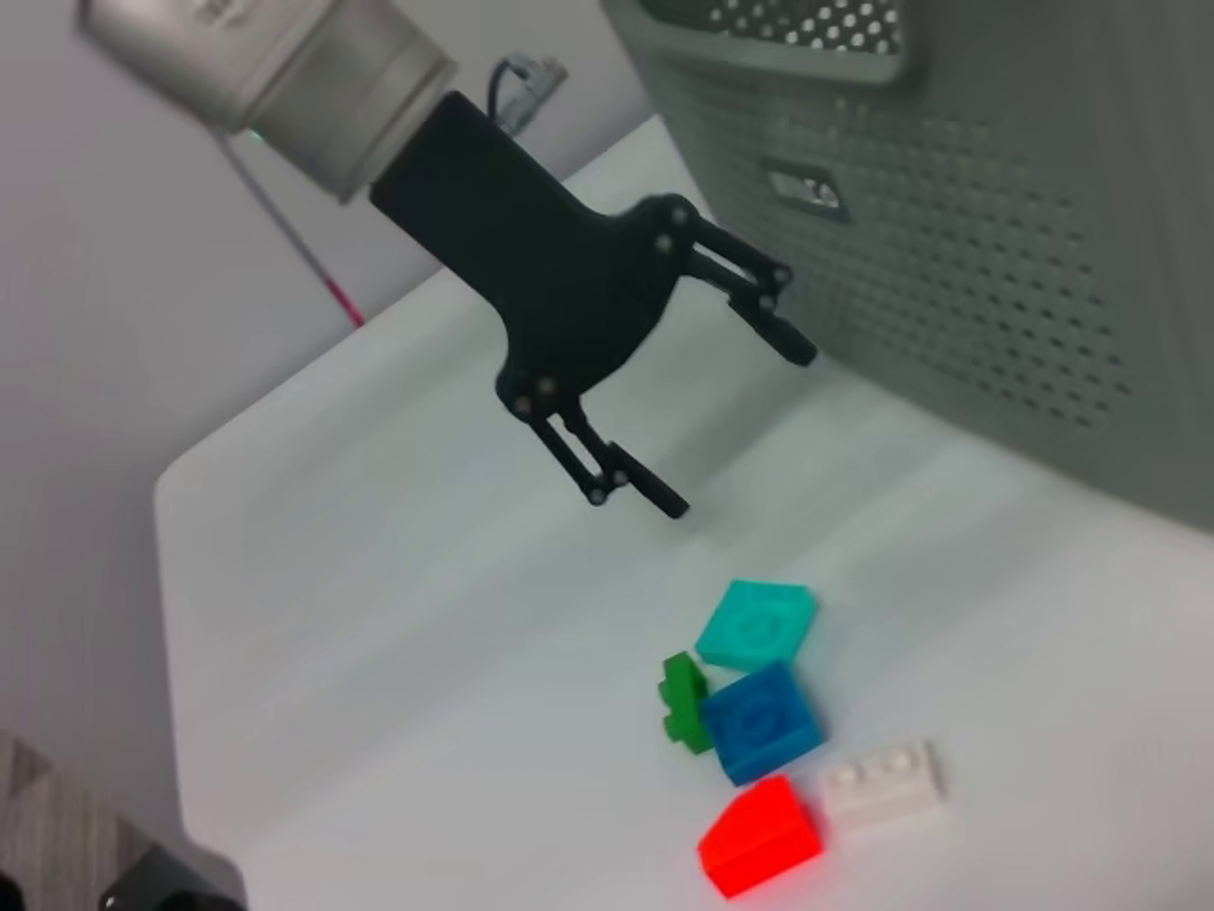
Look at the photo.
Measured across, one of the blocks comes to 3.5 centimeters.
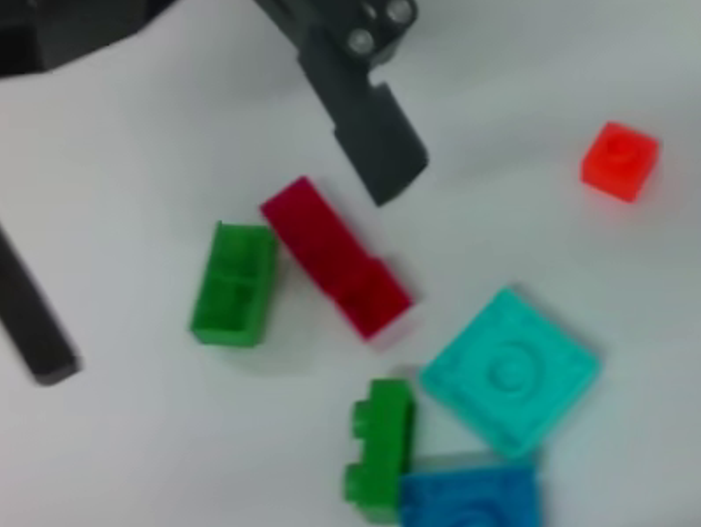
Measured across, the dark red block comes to 1.6 centimeters.
